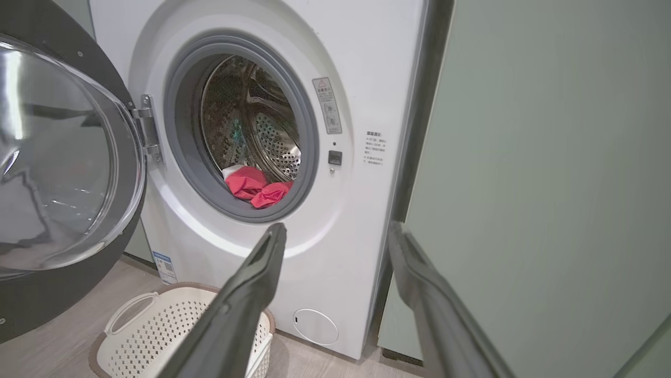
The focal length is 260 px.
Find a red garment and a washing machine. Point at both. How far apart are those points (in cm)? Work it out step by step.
Red garment: pixel (245, 181), depth ~ 61.8 cm
Washing machine: pixel (243, 109), depth ~ 75.1 cm
Offset across the image ~ 23.4 cm
Depth offset = 75.1 - 61.8 = 13.3 cm
Distance = sqrt(offset across the image**2 + depth offset**2) = sqrt(23.4**2 + 13.3**2) = 26.9 cm
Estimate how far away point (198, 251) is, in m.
0.636
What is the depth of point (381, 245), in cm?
45.8
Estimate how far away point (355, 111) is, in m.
0.375
